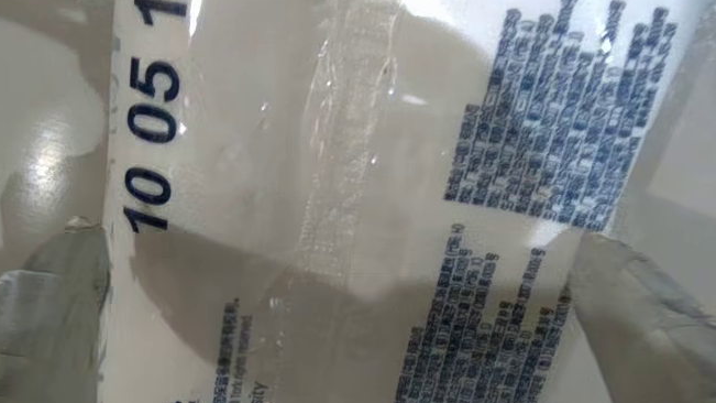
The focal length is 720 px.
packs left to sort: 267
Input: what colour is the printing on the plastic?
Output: dark blue
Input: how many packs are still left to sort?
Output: 267 packs
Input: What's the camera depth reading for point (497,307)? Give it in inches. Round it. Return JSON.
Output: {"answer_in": 6}
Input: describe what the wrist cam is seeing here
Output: A close-up of a shiny, clear or whitish plastic package with a seam down it and blocks of dark printed text. Greyish gripper fingertips show at the left and right edges, and shadows fall across the scene.
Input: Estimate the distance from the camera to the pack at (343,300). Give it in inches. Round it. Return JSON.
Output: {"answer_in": 6}
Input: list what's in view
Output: A printed plastic package on a pale glossy surface, plus two gripper fingertips at the sides.
